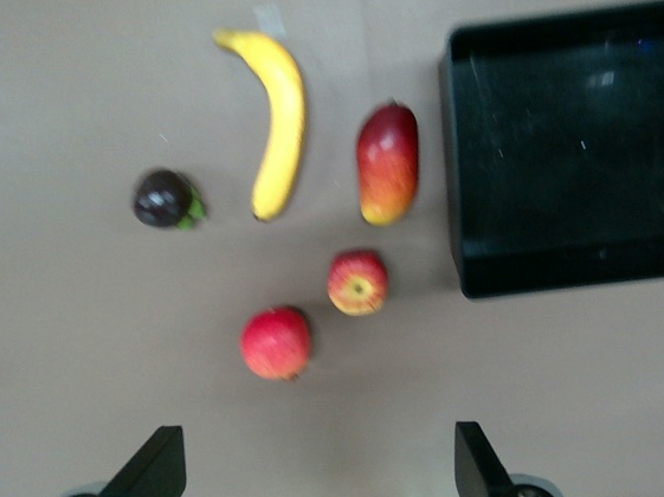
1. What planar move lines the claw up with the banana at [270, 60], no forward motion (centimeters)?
Left by 6.8 cm, up by 22.8 cm.
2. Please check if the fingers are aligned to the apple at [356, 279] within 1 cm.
No.
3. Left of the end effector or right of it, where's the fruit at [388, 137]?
Right.
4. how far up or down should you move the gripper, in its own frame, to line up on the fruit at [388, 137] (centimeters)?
Up by 15.4 cm.
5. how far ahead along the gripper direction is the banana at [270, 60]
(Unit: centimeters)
About 29.2 cm.
